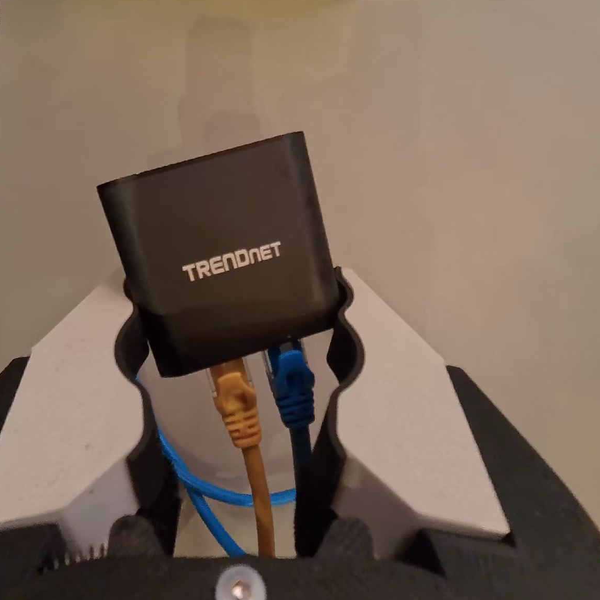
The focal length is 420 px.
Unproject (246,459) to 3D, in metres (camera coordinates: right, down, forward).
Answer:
(-0.017, 0.047, 0.120)

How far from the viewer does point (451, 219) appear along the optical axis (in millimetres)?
296

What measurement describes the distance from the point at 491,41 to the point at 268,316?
1.175ft

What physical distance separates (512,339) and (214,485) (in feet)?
0.630

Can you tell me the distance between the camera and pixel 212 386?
111 mm

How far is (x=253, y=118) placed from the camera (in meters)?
0.310

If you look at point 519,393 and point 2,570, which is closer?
point 2,570

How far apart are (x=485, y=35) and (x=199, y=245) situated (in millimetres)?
365

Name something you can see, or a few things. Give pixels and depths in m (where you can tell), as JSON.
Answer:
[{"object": "grey table", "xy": [442, 76], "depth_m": 0.341}, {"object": "black switch", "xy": [220, 243], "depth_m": 0.101}, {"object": "blue cord", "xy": [292, 389]}, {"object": "orange cord", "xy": [239, 405]}]

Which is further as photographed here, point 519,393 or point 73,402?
point 519,393

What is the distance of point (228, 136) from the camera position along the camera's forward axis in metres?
0.302

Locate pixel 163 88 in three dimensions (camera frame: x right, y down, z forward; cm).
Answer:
(-10.9, -16.2, 31.1)

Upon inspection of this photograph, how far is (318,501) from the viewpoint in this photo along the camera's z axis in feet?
0.667

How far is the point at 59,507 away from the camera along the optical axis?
0.056 metres

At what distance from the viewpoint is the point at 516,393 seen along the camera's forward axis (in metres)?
0.259

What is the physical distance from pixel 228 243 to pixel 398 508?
66 millimetres

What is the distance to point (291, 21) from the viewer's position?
34.8 cm
